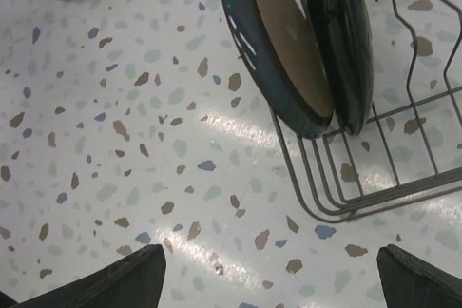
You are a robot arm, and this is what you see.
What is the Euclidean distance from the gripper fingertips to the black plate at 336,5 in inches? Digits only.
Answer:
6.1
